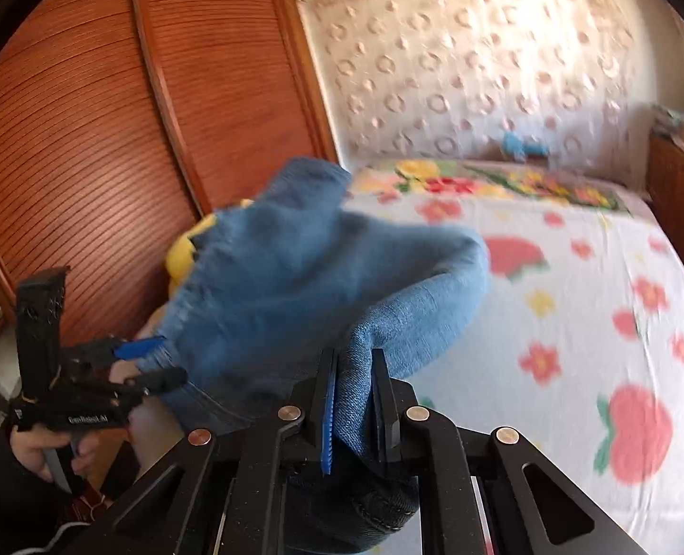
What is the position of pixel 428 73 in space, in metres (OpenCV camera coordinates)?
(0.535, -1.324, 1.565)

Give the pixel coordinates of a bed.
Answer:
(568, 301)

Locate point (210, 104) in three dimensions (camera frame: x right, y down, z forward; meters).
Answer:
(-0.506, -0.650, 0.924)

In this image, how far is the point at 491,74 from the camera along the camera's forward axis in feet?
4.49

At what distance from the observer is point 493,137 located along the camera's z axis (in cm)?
162.3

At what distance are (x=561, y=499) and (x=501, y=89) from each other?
2.05 meters

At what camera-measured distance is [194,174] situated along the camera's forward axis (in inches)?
37.20

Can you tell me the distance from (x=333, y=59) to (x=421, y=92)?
2.264 feet

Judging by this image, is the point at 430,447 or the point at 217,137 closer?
the point at 430,447

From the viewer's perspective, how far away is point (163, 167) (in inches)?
32.98

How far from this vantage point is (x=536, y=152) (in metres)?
1.52

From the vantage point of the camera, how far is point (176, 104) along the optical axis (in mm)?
800

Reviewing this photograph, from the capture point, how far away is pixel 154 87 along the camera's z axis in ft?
2.33

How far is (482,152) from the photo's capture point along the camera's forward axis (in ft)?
5.66

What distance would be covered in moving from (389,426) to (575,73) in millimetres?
2098

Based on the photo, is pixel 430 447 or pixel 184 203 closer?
pixel 430 447

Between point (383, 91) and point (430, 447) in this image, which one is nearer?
point (430, 447)

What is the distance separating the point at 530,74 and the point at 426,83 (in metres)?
0.69
